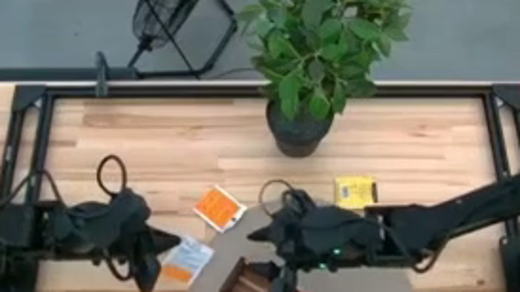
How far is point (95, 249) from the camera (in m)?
0.89
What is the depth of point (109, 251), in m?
0.90
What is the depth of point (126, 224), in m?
0.89
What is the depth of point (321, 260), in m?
0.84
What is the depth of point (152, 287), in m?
0.90
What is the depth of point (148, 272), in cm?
87.4
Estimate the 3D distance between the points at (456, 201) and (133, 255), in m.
0.48
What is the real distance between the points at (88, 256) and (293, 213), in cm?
31.2
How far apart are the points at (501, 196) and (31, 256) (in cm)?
62.0
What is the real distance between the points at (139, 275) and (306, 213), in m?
0.26
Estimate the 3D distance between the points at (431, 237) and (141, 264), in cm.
41.2
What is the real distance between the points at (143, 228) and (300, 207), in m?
0.26
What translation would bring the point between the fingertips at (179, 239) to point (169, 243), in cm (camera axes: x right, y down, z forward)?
-1.2, 0.4, -2.2
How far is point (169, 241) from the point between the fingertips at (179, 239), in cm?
2.8
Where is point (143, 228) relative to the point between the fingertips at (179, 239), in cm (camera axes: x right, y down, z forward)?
-5.1, -2.2, -4.3
